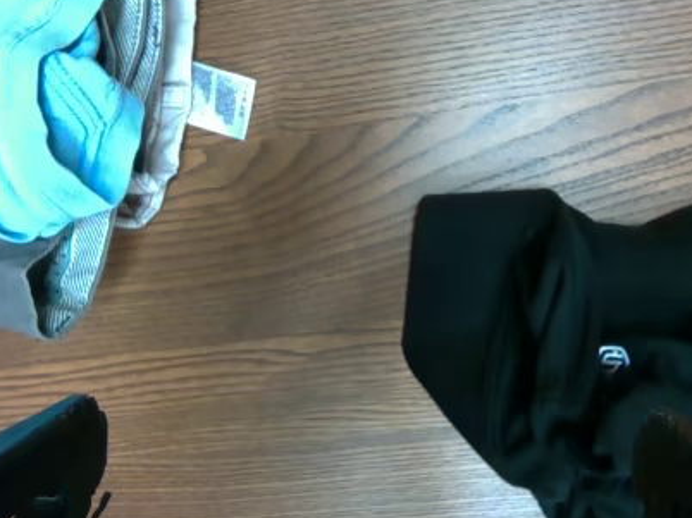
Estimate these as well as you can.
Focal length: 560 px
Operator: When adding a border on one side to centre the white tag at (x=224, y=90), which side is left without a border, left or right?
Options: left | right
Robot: right
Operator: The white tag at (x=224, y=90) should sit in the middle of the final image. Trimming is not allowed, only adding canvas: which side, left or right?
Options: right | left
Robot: left
